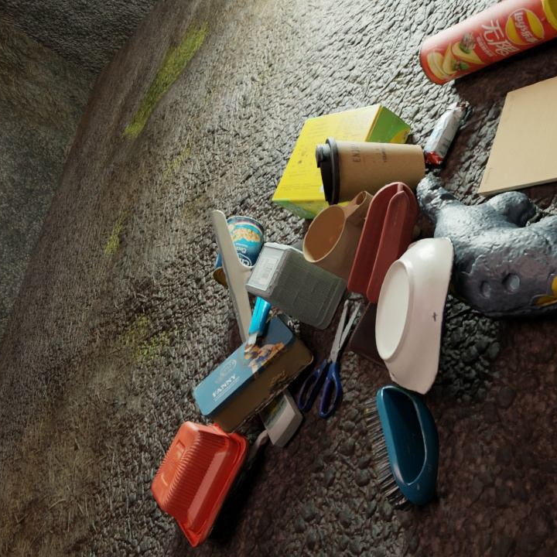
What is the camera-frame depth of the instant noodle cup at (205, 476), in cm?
103.9
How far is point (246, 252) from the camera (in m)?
1.213
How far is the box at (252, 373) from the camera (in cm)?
101.0
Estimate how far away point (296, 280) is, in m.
0.975
